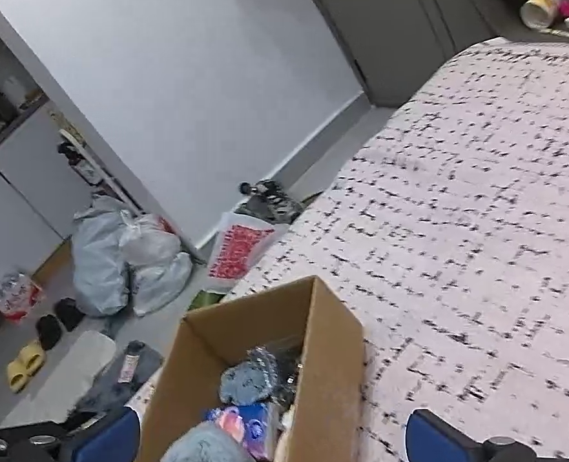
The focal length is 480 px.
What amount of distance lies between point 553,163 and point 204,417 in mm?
436

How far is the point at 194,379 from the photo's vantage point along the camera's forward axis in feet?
1.396

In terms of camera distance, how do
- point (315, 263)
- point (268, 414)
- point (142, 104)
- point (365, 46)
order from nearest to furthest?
1. point (268, 414)
2. point (315, 263)
3. point (142, 104)
4. point (365, 46)

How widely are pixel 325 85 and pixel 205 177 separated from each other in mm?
578

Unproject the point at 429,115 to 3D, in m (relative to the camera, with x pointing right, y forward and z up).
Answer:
(0.198, 0.633, 0.162)

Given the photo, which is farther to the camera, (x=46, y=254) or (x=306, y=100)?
(x=46, y=254)

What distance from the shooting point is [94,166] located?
5.210 ft

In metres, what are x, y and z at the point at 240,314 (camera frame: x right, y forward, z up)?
(-0.039, 0.427, -0.074)

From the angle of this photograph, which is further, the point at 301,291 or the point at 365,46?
the point at 365,46

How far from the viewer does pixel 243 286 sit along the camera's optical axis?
1.886 ft

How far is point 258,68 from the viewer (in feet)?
5.138

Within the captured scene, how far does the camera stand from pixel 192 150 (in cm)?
149.6

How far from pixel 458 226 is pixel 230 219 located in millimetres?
1042

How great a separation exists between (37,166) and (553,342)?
97.59 inches

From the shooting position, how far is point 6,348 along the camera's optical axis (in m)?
2.043

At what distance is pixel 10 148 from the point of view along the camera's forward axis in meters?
2.157

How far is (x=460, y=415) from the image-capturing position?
1.038ft

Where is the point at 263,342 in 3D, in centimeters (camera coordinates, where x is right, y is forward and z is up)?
(-1.9, 44.1, -10.4)

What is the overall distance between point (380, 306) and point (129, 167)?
1.130m

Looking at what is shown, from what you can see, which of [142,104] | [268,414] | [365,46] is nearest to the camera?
[268,414]

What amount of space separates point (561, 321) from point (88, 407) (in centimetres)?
138.4

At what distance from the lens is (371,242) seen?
52.4cm

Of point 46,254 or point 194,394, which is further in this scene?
point 46,254
